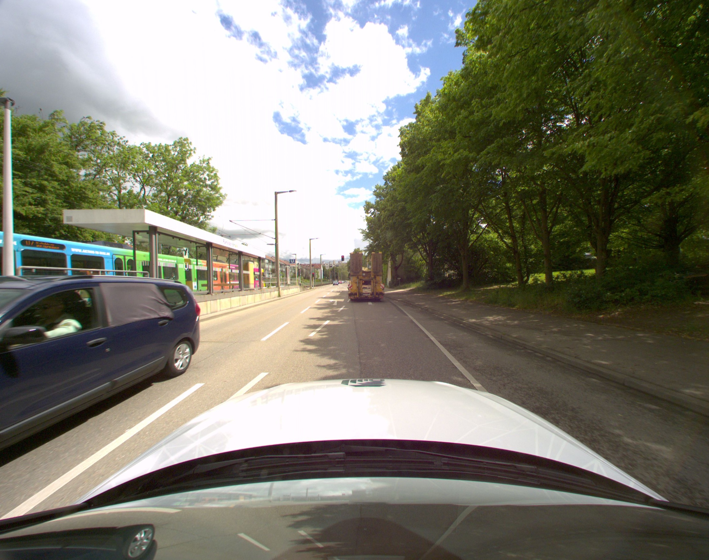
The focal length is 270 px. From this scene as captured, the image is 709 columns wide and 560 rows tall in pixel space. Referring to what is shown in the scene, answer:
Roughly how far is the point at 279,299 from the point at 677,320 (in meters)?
21.0

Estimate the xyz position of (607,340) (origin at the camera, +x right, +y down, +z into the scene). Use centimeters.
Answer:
(520, 128, 555)

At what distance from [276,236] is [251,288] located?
306 inches

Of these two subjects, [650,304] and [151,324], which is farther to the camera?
[650,304]

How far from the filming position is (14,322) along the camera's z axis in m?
3.34

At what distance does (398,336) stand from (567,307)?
6035 mm

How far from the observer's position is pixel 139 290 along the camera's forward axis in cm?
377

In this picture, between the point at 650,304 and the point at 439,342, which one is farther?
the point at 650,304

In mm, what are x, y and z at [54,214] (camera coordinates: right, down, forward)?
(-17151, -3534, 14931)

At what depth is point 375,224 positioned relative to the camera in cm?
2782

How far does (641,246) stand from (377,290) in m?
18.1

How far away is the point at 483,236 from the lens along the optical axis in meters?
21.7

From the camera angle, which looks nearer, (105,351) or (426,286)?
(105,351)

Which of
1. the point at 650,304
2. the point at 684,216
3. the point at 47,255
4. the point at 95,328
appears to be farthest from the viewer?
the point at 684,216

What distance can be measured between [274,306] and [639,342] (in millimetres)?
15350

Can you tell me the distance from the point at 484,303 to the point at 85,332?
13.9 m

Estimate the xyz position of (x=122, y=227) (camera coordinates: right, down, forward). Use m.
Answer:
(-7.61, -1.61, 8.52)

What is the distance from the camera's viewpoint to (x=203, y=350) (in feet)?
16.8

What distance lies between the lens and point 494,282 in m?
23.8

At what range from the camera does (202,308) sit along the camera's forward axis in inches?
200

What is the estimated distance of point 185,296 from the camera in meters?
4.73

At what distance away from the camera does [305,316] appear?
11.7 metres

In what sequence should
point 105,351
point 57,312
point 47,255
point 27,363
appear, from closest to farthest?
1. point 27,363
2. point 105,351
3. point 57,312
4. point 47,255
